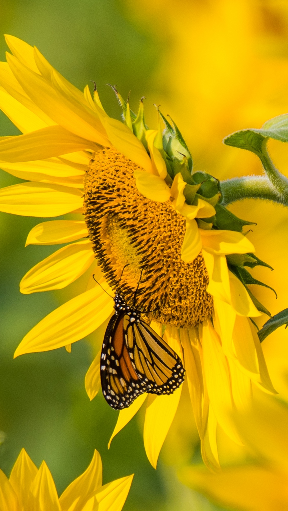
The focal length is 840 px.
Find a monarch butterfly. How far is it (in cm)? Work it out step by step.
Location: (135, 359)
Endpoints: (116, 292), (145, 391)
Size in the image = √((145 − 116)² + (391 − 292)²) = 103 px
Actual size ≈ 5.1 cm
Depth = focal length × actual size ÷ size in the image = 840 × 5.1 ÷ 103 = 41.6 cm
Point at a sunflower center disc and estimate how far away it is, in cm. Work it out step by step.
Location: (142, 244)
Endpoints: (91, 160), (191, 324)
Size in the image = √((191 − 91)² + (324 − 160)²) = 192 px
Actual size ≈ 8.6 cm
Depth = focal length × actual size ÷ size in the image = 840 × 8.6 ÷ 192 = 37.6 cm
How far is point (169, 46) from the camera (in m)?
0.513
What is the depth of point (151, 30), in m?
0.514
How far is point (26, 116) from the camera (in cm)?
39.1
